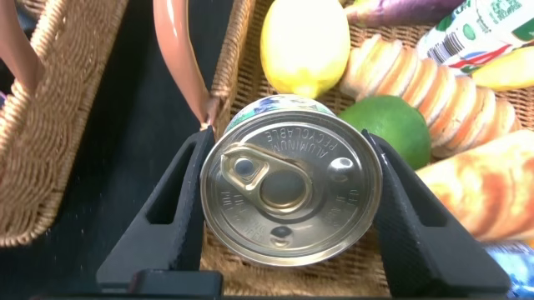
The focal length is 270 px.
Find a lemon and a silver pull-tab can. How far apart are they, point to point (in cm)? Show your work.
Lemon: pixel (304, 37), depth: about 17.2 cm
Silver pull-tab can: pixel (291, 192), depth: about 10.5 cm
Gap in the image plane: about 9.0 cm
Depth gap = 17.2 - 10.5 = 6.7 cm
Distance = sqrt(gap in the image plane^2 + depth gap^2) = sqrt(9.0^2 + 6.7^2) = 11.2 cm
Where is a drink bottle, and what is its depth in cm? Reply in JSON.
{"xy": [476, 24], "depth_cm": 18.4}
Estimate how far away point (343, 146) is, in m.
0.100
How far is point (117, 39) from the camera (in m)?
0.218
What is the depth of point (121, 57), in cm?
21.7
